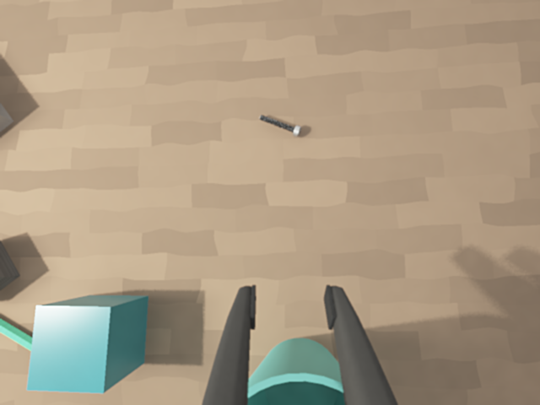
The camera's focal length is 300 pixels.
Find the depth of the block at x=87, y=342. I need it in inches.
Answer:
7.4 inches
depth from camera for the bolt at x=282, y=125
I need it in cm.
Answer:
24.7 centimetres
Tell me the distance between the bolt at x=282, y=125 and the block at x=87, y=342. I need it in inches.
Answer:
8.0 inches
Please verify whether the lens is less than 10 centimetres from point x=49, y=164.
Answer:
No
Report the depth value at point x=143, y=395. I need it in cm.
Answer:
22.9 centimetres
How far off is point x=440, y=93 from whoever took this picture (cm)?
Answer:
24.7 centimetres
